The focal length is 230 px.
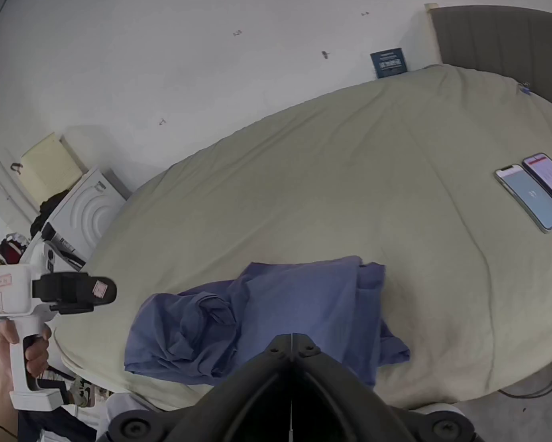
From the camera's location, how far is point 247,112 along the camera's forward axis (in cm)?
117.0

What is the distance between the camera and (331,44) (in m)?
0.89

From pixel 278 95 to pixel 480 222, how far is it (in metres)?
1.13

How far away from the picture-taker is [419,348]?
17.7 cm

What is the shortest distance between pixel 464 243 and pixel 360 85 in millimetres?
967

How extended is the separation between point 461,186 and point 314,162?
31.5 cm

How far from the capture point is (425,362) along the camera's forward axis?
0.16 meters

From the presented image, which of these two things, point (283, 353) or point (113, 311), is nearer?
point (283, 353)

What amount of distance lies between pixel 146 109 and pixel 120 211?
64.6cm

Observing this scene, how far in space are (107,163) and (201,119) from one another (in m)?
0.89

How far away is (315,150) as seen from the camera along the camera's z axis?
549mm

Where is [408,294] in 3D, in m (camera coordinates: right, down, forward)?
(0.154, 0.083, 0.223)

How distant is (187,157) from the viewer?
1246 mm

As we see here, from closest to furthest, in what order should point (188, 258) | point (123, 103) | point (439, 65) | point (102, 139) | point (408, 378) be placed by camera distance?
point (408, 378), point (188, 258), point (439, 65), point (123, 103), point (102, 139)

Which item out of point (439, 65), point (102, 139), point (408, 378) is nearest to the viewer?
point (408, 378)

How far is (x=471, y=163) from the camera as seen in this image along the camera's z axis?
0.30 metres

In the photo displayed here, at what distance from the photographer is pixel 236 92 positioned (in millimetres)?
1097

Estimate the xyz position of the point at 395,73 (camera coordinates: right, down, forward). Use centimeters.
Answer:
(60.9, -79.7, 92.8)

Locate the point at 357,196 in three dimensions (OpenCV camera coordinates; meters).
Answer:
(0.139, -0.043, 0.370)

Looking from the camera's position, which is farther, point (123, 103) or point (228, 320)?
point (123, 103)

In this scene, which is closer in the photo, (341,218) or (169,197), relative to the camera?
(341,218)

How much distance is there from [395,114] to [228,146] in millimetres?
678

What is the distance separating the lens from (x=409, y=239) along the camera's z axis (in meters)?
0.27
